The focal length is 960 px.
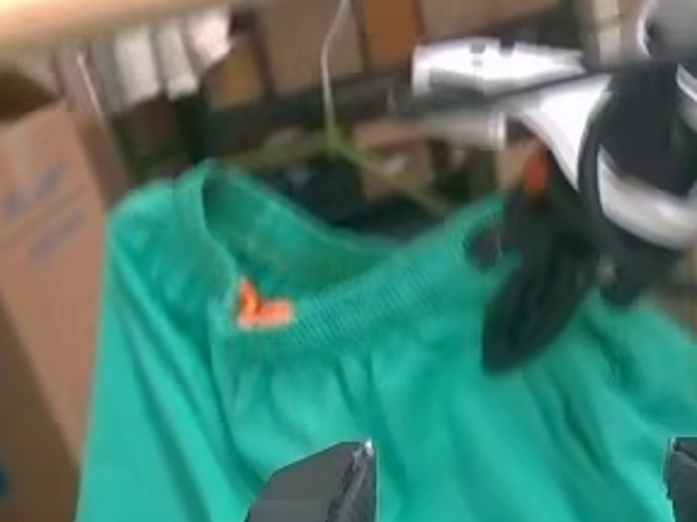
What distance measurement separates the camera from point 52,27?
356 millimetres

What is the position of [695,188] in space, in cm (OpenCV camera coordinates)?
(11.5, -2.4, 31.3)

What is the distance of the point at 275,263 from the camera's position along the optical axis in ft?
1.32

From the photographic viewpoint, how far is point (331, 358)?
1.269ft

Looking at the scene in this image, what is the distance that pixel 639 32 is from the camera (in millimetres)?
310

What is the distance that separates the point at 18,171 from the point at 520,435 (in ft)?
2.11

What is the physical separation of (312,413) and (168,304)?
7.1 cm

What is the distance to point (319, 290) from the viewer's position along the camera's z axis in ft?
1.31

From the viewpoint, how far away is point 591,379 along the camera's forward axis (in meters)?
0.37

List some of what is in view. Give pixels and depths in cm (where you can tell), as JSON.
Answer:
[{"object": "orange drawstring", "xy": [253, 309], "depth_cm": 39.0}, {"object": "thin wire hook", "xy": [343, 8]}]

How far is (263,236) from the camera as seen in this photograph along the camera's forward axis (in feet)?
1.32

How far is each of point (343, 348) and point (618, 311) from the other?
4.30 inches

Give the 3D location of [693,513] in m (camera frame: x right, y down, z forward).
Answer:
(0.034, 0.024, 0.088)

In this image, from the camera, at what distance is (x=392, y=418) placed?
0.39 m
